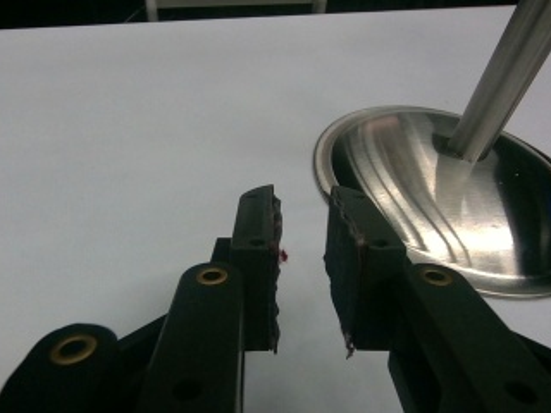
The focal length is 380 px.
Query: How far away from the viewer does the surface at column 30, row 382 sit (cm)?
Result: 5.0 centimeters
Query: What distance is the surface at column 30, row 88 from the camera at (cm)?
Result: 23.2 centimeters
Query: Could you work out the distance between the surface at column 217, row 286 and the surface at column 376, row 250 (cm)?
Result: 3.1 centimeters
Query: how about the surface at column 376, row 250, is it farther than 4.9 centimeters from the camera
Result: yes
